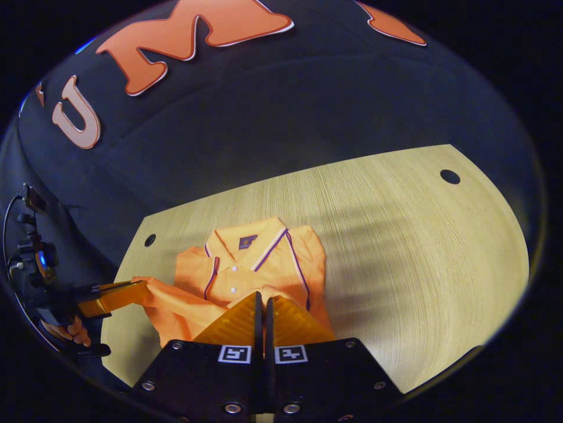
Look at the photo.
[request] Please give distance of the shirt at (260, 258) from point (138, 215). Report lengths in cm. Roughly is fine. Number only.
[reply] 64
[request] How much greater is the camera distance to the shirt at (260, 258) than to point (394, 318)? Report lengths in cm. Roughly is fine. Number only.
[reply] 14
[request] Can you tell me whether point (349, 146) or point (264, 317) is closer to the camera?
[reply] point (264, 317)
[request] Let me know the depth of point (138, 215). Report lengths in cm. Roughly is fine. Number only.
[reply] 63
